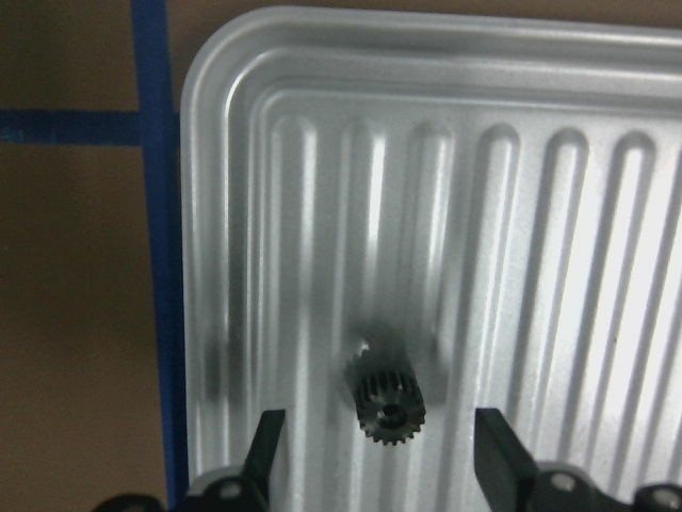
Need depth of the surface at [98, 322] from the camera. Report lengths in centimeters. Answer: The distance from the camera to the surface at [98, 322] is 16 centimeters.
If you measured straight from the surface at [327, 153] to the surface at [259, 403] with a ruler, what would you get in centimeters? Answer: Taking depth into account, the surface at [327, 153] and the surface at [259, 403] are 9 centimeters apart.
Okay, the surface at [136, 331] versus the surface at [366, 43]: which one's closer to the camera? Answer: Of the two, the surface at [136, 331] and the surface at [366, 43], the one nearest the camera is the surface at [366, 43].
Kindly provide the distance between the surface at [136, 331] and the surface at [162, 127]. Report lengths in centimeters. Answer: A string stretched from the surface at [136, 331] to the surface at [162, 127] would measure 7 centimeters.
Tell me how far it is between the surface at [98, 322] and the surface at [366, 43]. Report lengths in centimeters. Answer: Straight-line distance, the surface at [98, 322] to the surface at [366, 43]: 12 centimeters.
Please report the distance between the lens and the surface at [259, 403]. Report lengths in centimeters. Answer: Looking through the camera, the surface at [259, 403] is about 17 centimeters away.
